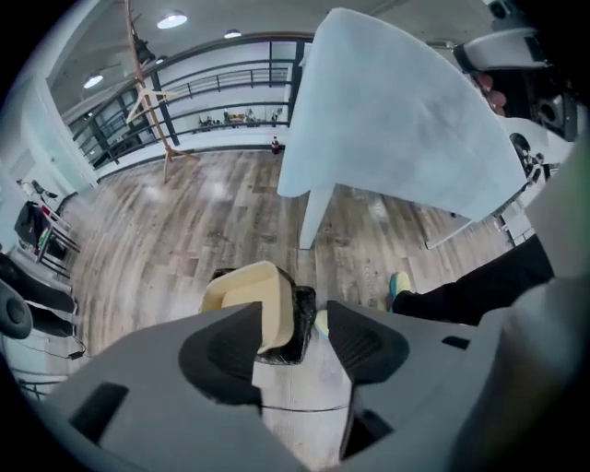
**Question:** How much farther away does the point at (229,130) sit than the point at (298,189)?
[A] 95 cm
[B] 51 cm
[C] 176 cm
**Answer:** A

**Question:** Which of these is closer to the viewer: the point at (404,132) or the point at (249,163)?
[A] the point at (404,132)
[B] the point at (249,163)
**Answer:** A

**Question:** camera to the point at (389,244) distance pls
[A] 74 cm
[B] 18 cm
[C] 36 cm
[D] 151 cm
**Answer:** A

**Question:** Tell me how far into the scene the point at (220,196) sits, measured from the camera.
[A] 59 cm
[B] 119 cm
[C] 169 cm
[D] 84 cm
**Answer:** D

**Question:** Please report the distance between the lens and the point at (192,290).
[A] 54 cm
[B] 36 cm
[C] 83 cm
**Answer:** A

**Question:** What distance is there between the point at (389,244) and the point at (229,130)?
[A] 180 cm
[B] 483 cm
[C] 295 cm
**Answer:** A

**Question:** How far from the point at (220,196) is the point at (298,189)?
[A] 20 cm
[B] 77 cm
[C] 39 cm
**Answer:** B

